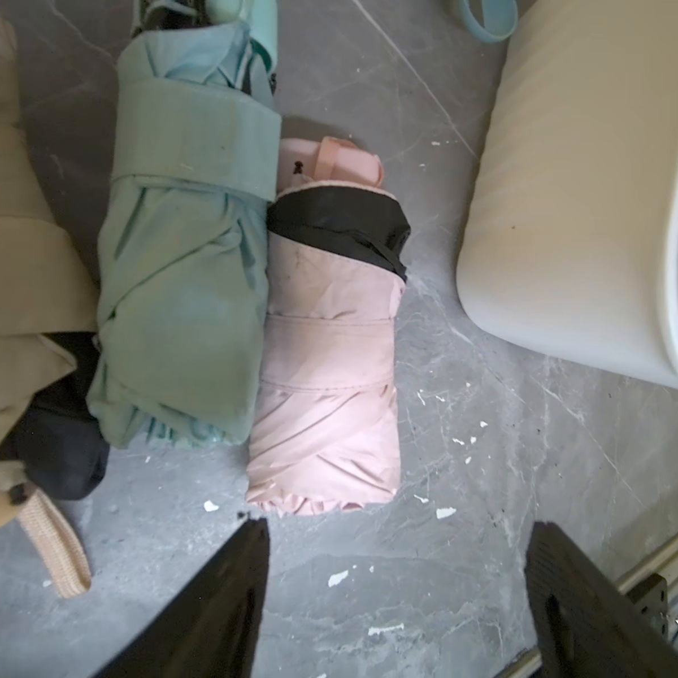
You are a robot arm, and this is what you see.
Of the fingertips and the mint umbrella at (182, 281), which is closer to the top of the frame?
The mint umbrella at (182, 281)
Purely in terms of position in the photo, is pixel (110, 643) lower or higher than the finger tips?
Lower
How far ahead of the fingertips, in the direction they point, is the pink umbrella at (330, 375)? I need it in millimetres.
72 mm
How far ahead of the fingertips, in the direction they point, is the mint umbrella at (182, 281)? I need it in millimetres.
52 mm
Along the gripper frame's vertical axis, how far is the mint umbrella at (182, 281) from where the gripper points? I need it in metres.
Up 0.046 m
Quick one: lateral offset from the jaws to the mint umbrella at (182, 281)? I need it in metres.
Left 0.067 m
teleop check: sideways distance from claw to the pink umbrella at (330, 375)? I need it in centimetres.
Left 2.6 cm
